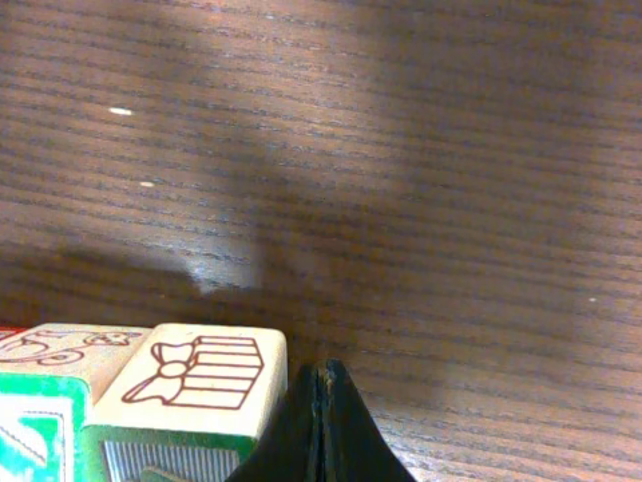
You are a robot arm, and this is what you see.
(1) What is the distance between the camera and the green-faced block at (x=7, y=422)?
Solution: 7.0 centimeters.
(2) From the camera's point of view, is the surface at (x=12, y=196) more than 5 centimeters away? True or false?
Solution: True.
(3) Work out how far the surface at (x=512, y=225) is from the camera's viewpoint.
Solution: 9.9 centimeters.
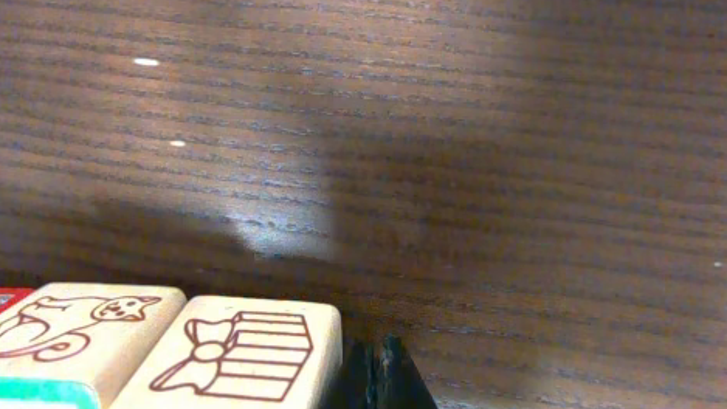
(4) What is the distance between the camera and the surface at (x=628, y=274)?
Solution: 9.4 centimeters.
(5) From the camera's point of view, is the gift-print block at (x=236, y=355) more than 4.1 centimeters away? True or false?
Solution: True.
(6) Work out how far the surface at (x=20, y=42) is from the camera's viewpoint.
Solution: 10.4 centimeters.
